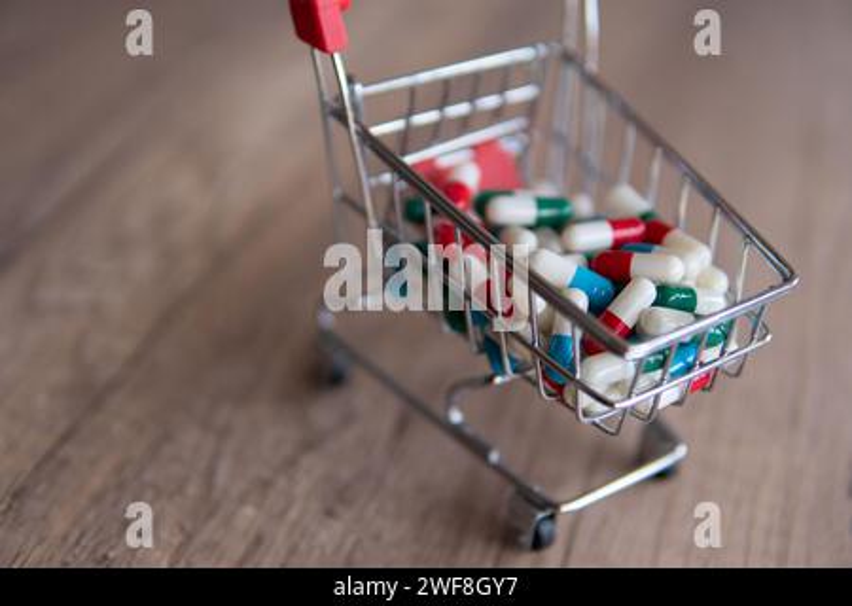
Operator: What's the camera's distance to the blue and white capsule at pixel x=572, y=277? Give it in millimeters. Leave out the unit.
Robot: 301
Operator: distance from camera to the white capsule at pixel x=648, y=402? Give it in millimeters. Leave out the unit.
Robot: 308
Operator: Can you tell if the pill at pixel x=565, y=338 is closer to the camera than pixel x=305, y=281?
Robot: Yes.
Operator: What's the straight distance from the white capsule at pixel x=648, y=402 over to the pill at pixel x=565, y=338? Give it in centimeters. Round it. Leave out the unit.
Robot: 3
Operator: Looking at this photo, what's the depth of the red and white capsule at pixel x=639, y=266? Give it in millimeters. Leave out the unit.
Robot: 304
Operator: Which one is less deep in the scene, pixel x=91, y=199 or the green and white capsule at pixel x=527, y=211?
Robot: green and white capsule at pixel x=527, y=211
